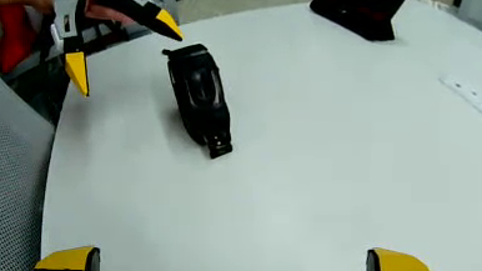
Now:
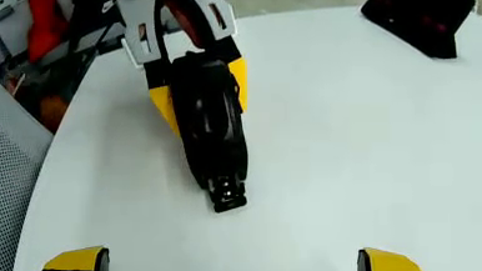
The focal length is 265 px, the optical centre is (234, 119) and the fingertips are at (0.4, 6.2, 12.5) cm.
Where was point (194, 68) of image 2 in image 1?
[186, 56]
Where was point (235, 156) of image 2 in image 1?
[222, 118]
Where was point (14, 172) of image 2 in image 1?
[23, 163]
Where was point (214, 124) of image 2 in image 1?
[206, 93]
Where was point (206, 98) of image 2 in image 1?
[198, 77]
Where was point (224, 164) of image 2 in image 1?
[214, 124]
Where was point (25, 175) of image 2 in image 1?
[35, 163]
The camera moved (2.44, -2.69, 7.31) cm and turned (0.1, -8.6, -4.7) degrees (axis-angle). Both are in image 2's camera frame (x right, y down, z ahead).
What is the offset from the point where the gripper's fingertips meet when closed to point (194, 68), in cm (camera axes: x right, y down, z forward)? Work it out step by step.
In image 1: (186, 56)
Lens distortion: small
Without the rotation = (186, 56) rotated by (-0.1, 8.6, 4.7) degrees = (231, 55)
Disparity in x = 231 - 194 = 37 px
Pixels from centre = 231 - 234 = -3 px
Depth = (focal length × move right - pixels from centre × move ahead) / disparity = (265 × 2.44 - (-3) × 7.31) / 37 = (646.6 - (-21.93)) / 37 = 668.53 / 37 = 18.1 cm
Right of the camera = (x - centre x) × depth / focal length = (194 - 234) × 18.1 / 265 = -2.7 cm
Down from the camera = (y - centre y) × depth / focal length = (68 - 119) × 18.1 / 265 = -3.5 cm
From the fingertips = (right, down, depth) - fingertips = (-2.7, -3.5, 18.1) - (0.4, 6.2, 12.5) = (-3.1, -9.7, 5.6) cm
Between the fingers? no
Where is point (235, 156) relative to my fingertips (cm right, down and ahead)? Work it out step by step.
In image 1: (222, 118)
Lens distortion: small
Without the rotation = (222, 118) rotated by (-0.1, 8.6, 4.7) degrees = (262, 119)
Disparity in y = 119 - 156 = -37 px
Pixels from centre = 119 - 119 = 0 px
Depth = (focal length × move down - pixels from centre × move ahead) / disparity = (265 × (-2.69) - 0 × 7.31) / (-37) = (-712.85 - 0) / (-37) = -712.85 / (-37) = 19.3 cm
Right of the camera = (x - centre x) × depth / focal length = (235 - 234) × 19.3 / 265 = 0.1 cm
Down from the camera = (y - centre y) × depth / focal length = (156 - 119) × 19.3 / 265 = 2.7 cm
From the fingertips = (right, down, depth) - fingertips = (0.1, 2.7, 19.3) - (0.4, 6.2, 12.5) = (-0.3, -3.5, 6.8) cm
Between the fingers? no
